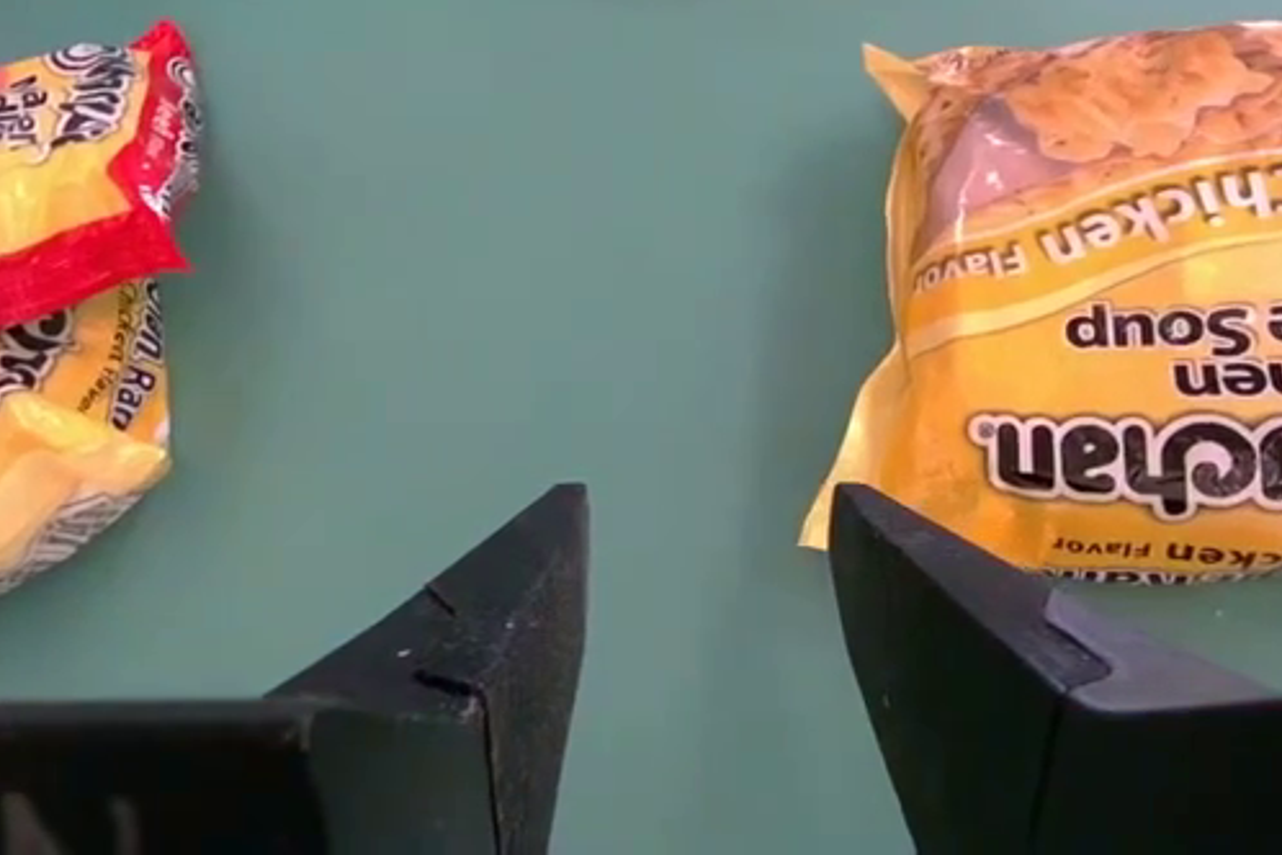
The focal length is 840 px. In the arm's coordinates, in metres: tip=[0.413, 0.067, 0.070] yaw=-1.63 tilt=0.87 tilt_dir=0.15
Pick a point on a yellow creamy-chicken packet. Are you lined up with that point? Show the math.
Yellow creamy-chicken packet: pixel (1193, 369)
Going straight down, the gripper lands at: (783, 629)
Offset right in the image: about 0.073 m
Offset up in the image: about 0.033 m
Image right, in the arm's axes = (cos(yaw), sin(yaw)) = (cos(-1.63), sin(-1.63)) = (-0.059, -0.998)
Image up, in the arm's axes = (-sin(yaw), cos(yaw)) = (0.998, -0.059)
Move = offset right * image right + offset up * image up = 0.073 * (-0.059, -0.998) + 0.033 * (0.998, -0.059) = (0.029, -0.075) m
New position = tip + move = (0.413, 0.067) + (0.029, -0.075) = (0.442, -0.008) m
Distance to move = sqrt(0.029^2 + (-0.075)^2) = 0.080 m
Lined up (within 0.02 m)? 0.080 >= 0.02, so no
